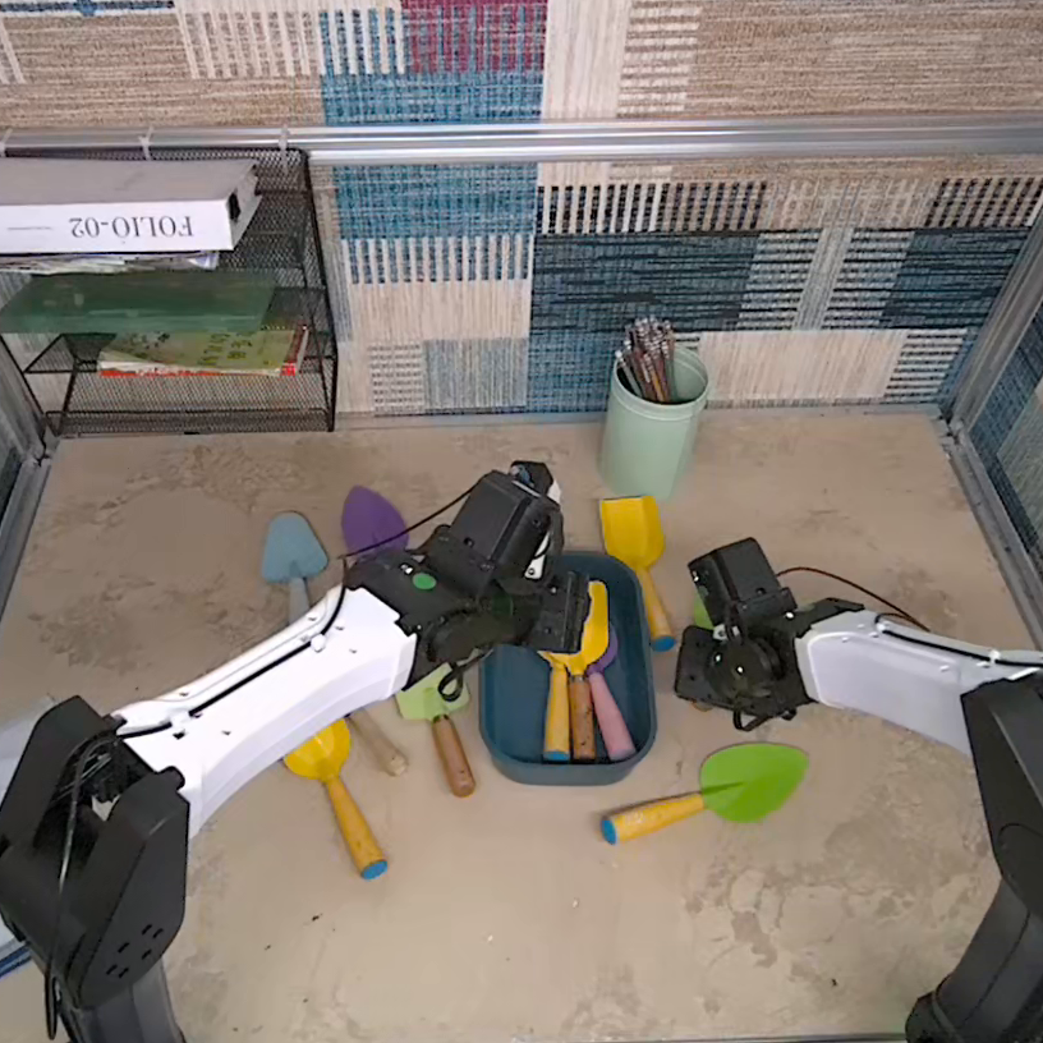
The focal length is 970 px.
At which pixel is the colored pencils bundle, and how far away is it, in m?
(647, 352), 1.054 m
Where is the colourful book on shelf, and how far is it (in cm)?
(247, 352), 102.5 cm
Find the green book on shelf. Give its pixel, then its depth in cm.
(42, 306), 101.1 cm
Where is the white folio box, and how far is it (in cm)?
(68, 215), 80.2 cm
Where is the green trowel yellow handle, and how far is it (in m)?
(743, 784), 0.924 m
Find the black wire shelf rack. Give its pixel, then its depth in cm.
(240, 341), 104.3 cm
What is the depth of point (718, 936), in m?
0.841
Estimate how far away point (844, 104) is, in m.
0.955
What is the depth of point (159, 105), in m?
0.937
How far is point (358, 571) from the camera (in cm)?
61.9
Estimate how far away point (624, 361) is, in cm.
106.4
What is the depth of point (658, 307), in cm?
115.2
